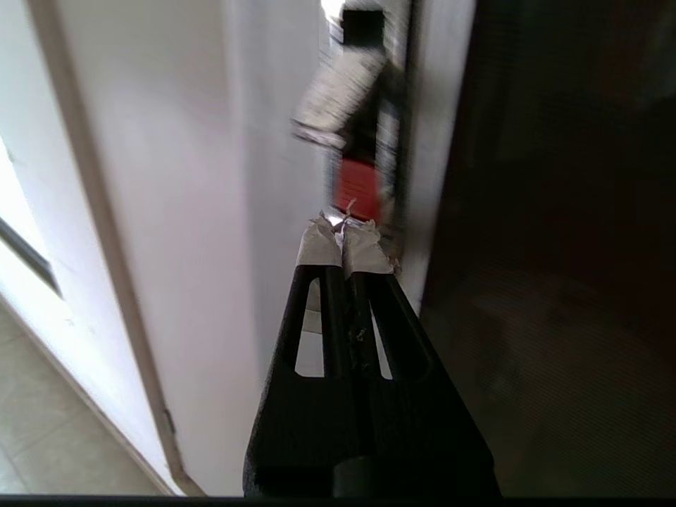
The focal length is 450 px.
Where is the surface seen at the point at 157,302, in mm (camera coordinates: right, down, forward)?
(-339, 91, 829)

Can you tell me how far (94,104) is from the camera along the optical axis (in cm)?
62.1

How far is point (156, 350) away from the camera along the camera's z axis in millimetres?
960

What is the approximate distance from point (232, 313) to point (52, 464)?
1.323 meters

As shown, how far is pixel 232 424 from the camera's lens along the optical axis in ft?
2.887

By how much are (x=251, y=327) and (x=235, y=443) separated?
400 millimetres

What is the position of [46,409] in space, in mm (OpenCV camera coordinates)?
(-1107, 593, 1632)

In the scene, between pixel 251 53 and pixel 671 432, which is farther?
pixel 251 53

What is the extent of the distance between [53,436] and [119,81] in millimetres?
1522

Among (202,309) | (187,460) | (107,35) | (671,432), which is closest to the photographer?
(671,432)

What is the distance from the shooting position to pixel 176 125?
0.529m

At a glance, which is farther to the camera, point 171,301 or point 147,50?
point 171,301

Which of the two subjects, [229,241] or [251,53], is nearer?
[251,53]

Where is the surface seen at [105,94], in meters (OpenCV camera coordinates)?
(-0.316, -0.216, 0.591)

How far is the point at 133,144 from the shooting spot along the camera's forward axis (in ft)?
2.000

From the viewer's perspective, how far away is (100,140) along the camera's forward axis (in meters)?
0.665

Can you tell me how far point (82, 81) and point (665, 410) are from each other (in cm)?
72.7

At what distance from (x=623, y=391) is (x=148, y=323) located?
853mm

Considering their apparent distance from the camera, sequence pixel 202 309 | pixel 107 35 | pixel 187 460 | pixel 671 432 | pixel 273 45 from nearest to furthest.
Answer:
pixel 671 432 < pixel 273 45 < pixel 107 35 < pixel 202 309 < pixel 187 460

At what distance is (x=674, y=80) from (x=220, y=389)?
0.799m

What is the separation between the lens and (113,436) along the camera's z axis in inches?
61.17

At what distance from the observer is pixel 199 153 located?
528 mm

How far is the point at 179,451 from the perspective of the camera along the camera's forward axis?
50.05 inches
